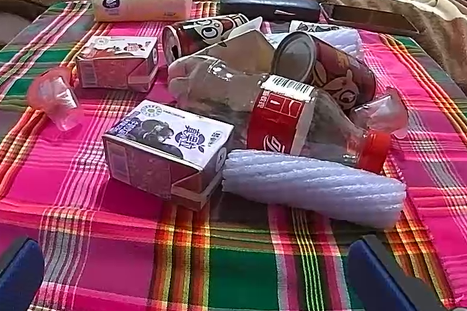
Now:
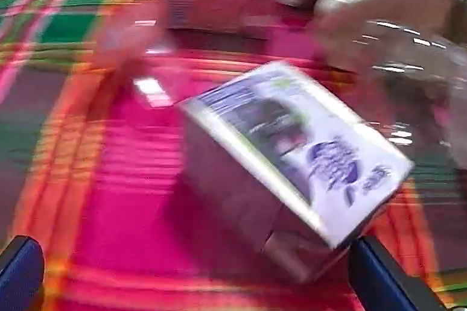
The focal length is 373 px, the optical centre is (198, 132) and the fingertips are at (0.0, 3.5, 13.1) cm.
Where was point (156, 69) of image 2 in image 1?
[70, 110]
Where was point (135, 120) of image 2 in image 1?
[52, 136]
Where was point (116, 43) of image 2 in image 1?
[44, 96]
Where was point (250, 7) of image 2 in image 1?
[133, 71]
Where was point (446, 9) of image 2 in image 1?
[270, 55]
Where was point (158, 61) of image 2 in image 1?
[72, 106]
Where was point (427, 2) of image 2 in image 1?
[236, 52]
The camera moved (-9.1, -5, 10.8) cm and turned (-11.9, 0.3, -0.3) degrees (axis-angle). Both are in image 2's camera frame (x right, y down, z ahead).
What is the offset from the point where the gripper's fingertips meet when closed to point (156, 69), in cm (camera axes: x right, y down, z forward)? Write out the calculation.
Match in image 1: (70, 110)
Lens distortion: too large to triangulate
Estimated depth ≈ 17.2 cm
Right of the camera = (x - centre x) × depth / focal length = (156 - 198) × 17.2 / 373 = -1.9 cm
Down from the camera = (y - centre y) × depth / focal length = (69 - 132) × 17.2 / 373 = -2.9 cm
From the fingertips = (right, down, depth) - fingertips = (-1.9, -2.9, 17.2) - (0.0, 3.5, 13.1) = (-1.9, -6.4, 4.1) cm
Between the fingers? no
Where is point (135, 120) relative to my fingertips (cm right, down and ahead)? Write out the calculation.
Match in image 1: (52, 136)
Lens distortion: too large to triangulate
Estimated depth ≈ 17.0 cm
Right of the camera = (x - centre x) × depth / focal length = (135 - 198) × 17.0 / 373 = -2.9 cm
Down from the camera = (y - centre y) × depth / focal length = (120 - 132) × 17.0 / 373 = -0.5 cm
From the fingertips = (right, down, depth) - fingertips = (-2.9, -0.5, 17.0) - (0.0, 3.5, 13.1) = (-2.9, -4.0, 3.9) cm
Between the fingers? no
